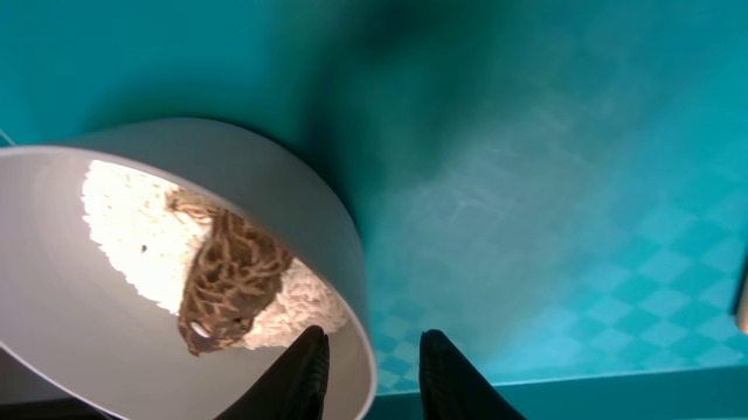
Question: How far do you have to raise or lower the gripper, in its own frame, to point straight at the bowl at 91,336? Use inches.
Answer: 1.0 inches down.

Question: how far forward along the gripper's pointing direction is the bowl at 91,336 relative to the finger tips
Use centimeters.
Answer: Approx. 2.9 centimeters.

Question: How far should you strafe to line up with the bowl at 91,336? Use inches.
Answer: 3.9 inches left.

